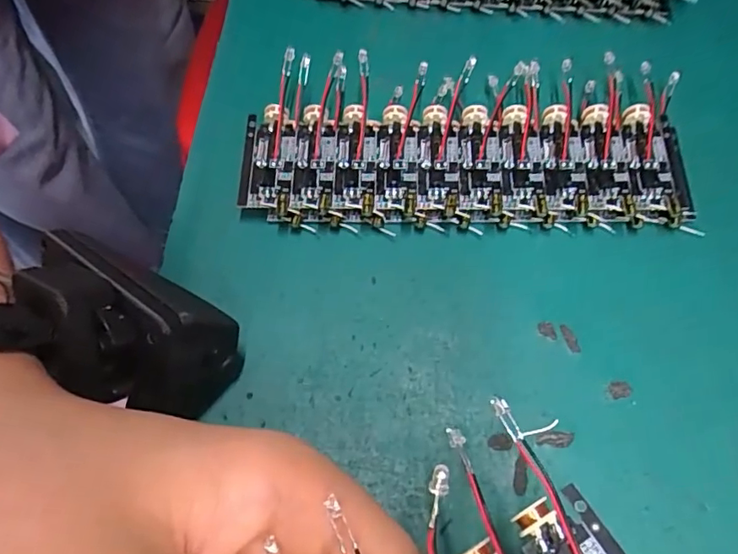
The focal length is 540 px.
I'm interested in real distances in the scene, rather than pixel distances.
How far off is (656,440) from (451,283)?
0.083 meters

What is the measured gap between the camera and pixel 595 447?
0.169 meters

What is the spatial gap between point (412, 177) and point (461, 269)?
0.130ft

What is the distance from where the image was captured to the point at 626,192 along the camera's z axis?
19.9 cm

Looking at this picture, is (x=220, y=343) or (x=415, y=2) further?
(x=415, y=2)

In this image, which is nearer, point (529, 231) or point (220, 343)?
point (220, 343)

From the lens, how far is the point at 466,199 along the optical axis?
0.199 meters

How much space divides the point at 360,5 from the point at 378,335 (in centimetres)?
17.1

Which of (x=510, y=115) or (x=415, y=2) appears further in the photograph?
(x=415, y=2)

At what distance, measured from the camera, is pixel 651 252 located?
199 mm

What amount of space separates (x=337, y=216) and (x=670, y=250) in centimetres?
12.4

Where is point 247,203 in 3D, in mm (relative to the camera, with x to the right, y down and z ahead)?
(-45, -27, 200)

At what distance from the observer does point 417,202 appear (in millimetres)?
200

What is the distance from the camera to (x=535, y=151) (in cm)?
20.6

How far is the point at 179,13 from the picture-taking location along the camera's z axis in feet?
2.140

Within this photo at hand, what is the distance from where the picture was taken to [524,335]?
0.187 meters

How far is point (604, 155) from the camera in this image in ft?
0.675

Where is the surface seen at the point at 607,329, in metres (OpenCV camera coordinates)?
(0.084, 0.019, 0.188)

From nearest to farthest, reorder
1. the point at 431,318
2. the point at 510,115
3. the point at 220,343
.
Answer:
the point at 220,343 → the point at 431,318 → the point at 510,115

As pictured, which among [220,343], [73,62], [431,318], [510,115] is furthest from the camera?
[73,62]

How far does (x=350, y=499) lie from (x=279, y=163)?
0.428 feet

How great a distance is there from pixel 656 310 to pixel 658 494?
63 mm

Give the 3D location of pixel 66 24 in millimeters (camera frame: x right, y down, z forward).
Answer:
(-330, -274, 584)
